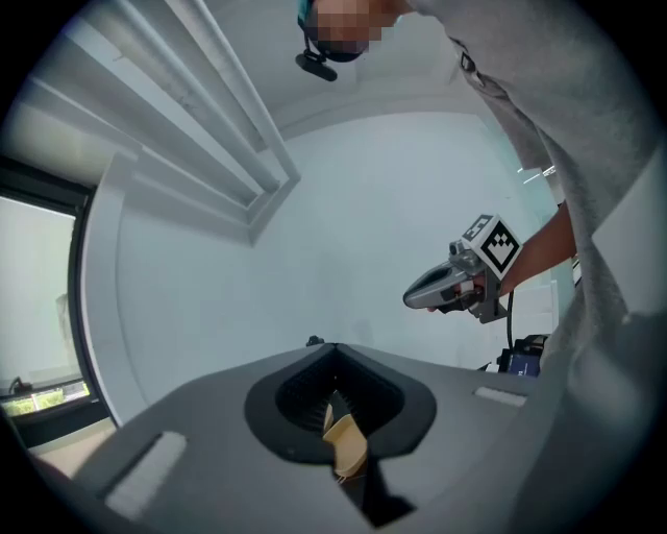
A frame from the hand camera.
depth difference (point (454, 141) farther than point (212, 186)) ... 228 mm
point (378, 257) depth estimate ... 1038 mm
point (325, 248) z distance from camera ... 1094 mm
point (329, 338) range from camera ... 1060 mm
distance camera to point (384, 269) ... 1028 mm
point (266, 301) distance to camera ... 1102 mm
